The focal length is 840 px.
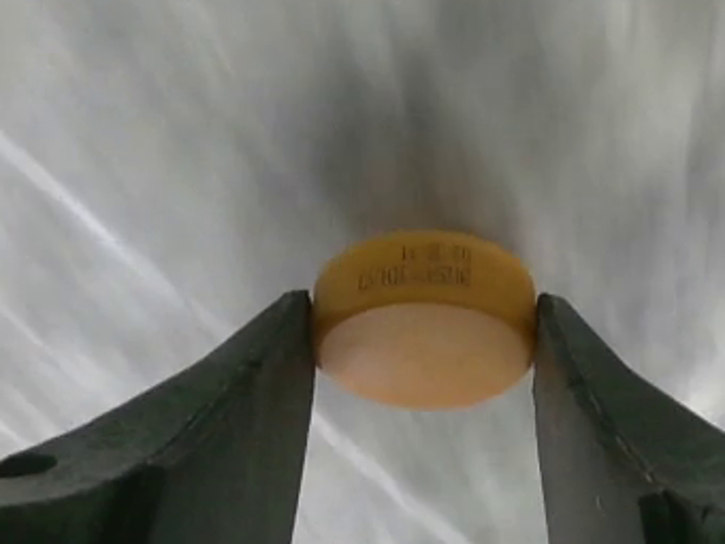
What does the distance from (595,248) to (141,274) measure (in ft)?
0.299

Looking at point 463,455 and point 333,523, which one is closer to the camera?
point 463,455

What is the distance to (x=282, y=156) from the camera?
0.150 metres

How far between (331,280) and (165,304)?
53 millimetres

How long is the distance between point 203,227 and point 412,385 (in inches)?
1.96

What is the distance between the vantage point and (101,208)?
16.4cm

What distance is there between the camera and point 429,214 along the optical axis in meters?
0.155

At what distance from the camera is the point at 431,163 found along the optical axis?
0.146 meters

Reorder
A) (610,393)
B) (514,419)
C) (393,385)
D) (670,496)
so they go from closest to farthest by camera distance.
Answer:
(670,496)
(610,393)
(393,385)
(514,419)

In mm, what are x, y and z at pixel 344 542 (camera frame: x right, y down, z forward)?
(-5, 77, 248)

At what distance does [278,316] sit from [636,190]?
6.7 cm

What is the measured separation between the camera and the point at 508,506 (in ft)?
0.737

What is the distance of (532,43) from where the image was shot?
127mm

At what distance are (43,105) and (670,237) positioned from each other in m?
0.114

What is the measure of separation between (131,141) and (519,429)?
110mm

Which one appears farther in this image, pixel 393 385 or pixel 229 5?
pixel 393 385

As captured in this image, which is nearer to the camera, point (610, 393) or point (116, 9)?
point (610, 393)

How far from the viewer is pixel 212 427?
3.47 inches

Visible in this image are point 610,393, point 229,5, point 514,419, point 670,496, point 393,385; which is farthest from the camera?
point 514,419

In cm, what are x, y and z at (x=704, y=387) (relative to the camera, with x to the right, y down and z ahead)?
(7.6, 2.6, 18.1)

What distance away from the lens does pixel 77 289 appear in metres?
0.182

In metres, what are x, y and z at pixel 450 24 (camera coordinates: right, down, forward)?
(0.014, -0.038, 0.127)

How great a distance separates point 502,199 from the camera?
0.492 ft
